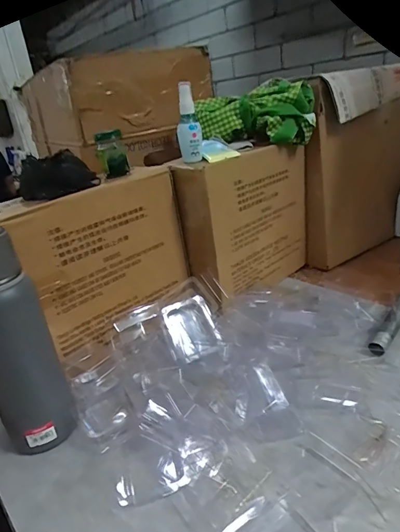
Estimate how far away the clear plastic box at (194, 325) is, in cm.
60.5
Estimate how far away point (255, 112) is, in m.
0.668
